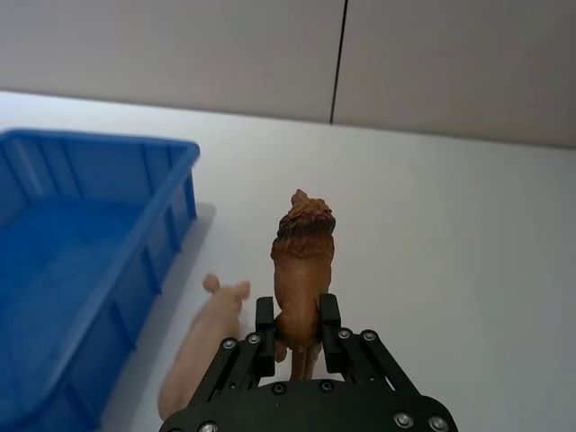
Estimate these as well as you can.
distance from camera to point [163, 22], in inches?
Somewhere near 19.4 in.
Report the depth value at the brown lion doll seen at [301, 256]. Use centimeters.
Depth: 16.9 cm.
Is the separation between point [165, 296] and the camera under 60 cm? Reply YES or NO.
YES
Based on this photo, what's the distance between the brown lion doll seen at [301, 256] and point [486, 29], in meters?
The distance is about 0.442 m.
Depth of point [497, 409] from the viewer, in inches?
Approximately 8.3 in.
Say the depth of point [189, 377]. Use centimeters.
16.8 cm from the camera.
